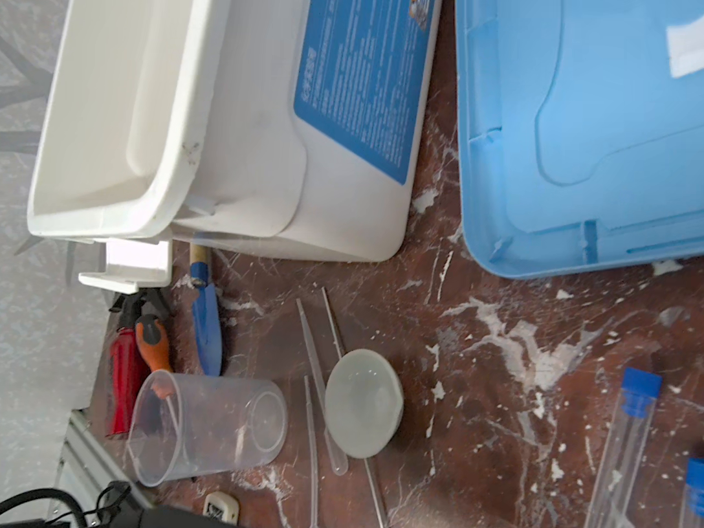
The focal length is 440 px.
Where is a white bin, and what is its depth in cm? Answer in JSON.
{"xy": [181, 150], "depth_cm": 16.5}
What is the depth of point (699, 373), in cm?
19.7
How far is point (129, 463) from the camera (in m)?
0.54
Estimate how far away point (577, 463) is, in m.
0.22
